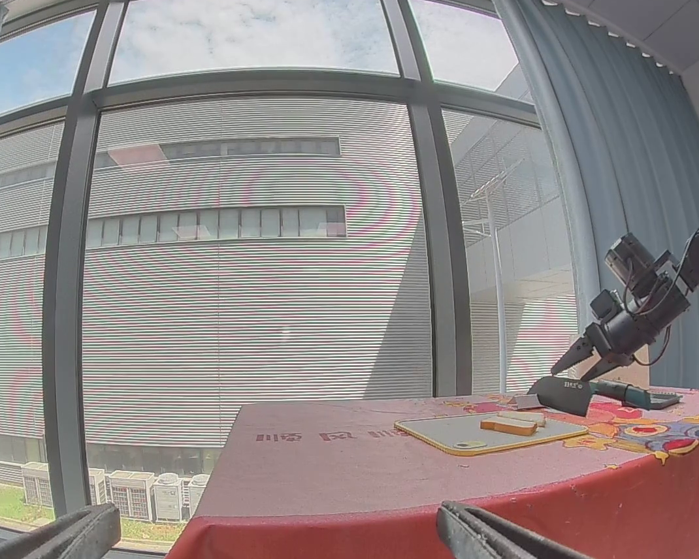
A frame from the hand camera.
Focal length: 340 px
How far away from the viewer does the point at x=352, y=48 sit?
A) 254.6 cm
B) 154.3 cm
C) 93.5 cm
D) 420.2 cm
B
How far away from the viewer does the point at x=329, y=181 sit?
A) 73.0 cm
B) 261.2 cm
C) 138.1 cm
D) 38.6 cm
C
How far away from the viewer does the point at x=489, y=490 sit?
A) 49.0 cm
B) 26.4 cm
B
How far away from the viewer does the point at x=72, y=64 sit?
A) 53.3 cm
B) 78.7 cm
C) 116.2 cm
C
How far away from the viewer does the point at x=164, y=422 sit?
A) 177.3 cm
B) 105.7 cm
B
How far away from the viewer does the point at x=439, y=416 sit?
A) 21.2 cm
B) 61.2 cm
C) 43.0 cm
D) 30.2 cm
B
